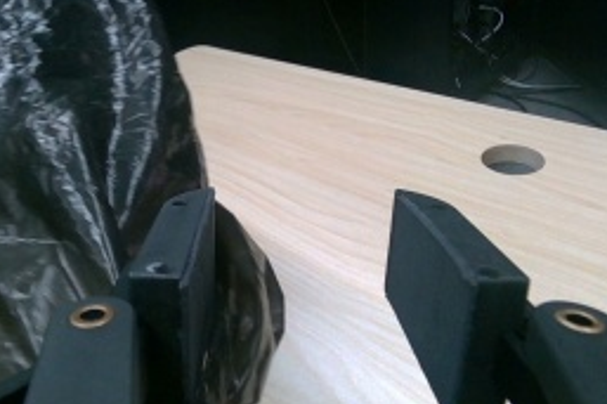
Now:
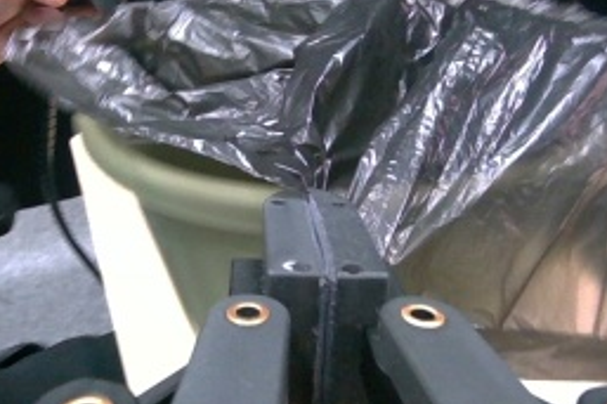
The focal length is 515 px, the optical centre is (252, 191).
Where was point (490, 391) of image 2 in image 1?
on the gripper
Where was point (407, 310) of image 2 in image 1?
on the gripper
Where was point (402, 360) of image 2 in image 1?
on the gripper
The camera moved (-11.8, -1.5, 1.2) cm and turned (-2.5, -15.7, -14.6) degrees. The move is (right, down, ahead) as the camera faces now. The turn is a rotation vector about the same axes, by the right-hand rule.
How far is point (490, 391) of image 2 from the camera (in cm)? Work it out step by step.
In image 1: it moves with the camera, so can't triangulate
Estimated depth ≈ 5.7 cm
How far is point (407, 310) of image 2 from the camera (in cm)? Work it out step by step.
In image 1: it moves with the camera, so can't triangulate
Estimated depth ≈ 7.3 cm
